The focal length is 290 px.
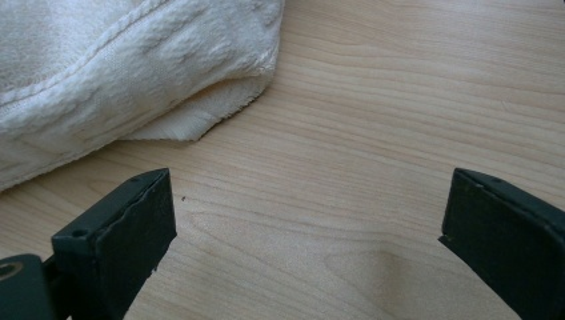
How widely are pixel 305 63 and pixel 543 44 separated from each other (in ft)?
0.485

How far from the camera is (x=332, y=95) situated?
15.3 centimetres

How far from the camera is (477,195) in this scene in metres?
0.072

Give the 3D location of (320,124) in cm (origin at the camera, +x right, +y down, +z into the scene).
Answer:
(1.9, -1.7, 14.4)

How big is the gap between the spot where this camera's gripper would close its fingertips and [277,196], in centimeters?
1.9

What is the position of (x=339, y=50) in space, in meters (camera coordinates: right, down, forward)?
(0.034, -0.065, 0.171)

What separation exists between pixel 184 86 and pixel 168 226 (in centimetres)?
6.1

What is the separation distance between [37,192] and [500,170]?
0.206 meters

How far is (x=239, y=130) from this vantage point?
0.141 m

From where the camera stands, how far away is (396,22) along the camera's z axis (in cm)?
18.5

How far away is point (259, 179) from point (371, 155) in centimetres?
5.3

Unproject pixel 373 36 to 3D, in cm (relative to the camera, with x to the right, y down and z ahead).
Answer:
(5.6, -7.6, 17.7)

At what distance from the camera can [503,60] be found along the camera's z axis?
169mm

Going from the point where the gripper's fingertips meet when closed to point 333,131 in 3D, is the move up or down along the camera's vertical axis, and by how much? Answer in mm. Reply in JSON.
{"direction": "up", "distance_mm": 20}

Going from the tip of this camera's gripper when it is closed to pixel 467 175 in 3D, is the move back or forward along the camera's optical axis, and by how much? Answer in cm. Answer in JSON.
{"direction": "back", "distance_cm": 3.7}

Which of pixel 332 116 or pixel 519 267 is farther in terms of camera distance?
pixel 332 116

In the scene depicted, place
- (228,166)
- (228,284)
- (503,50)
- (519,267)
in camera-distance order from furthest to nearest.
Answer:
1. (503,50)
2. (228,166)
3. (228,284)
4. (519,267)

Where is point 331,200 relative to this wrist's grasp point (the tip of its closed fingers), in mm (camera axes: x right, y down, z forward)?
(12, 11, 11)

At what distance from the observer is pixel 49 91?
0.327ft

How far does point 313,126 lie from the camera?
143mm

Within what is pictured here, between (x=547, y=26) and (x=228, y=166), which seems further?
(x=547, y=26)

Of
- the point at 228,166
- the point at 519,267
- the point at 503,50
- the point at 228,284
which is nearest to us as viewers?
the point at 519,267

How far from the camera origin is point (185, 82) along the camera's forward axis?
0.118 metres

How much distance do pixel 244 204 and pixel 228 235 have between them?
0.014 meters

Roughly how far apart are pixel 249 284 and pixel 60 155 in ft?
0.306

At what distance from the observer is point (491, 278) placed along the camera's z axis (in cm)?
7.2

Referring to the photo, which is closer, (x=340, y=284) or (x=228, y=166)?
(x=340, y=284)
